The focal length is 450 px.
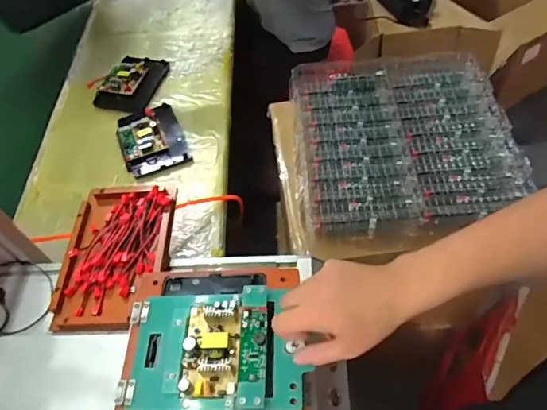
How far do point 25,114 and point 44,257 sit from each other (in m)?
0.560

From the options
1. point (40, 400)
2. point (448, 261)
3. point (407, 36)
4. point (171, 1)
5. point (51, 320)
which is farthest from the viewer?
point (407, 36)

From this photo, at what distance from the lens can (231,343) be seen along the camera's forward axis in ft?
1.614

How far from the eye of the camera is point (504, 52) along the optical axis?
1.606 metres

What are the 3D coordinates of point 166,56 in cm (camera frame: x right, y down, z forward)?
(-27.4, -38.0, 114.5)

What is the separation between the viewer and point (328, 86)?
89.7 centimetres

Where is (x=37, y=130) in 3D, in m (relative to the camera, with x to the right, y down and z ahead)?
(-0.575, -0.181, 1.089)

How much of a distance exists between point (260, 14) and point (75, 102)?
58.5 centimetres

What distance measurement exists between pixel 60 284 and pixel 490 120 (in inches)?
29.89

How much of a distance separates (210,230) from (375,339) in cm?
46.9

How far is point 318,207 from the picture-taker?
0.745 m

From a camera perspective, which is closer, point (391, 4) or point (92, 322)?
point (92, 322)

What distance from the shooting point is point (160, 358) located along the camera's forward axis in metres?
0.498

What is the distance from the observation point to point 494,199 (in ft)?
2.365

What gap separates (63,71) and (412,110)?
0.849m

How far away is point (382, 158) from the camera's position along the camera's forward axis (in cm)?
78.9

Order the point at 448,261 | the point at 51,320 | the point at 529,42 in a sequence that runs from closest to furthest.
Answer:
the point at 448,261 < the point at 51,320 < the point at 529,42

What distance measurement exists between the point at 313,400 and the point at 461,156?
1.601 ft

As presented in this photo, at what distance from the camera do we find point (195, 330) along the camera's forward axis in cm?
50.6

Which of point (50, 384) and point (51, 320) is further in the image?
point (51, 320)

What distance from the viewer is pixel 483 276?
0.421 meters

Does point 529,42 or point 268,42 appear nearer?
point 268,42

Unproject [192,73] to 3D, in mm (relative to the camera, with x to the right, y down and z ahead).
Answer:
(-200, -327, 1109)
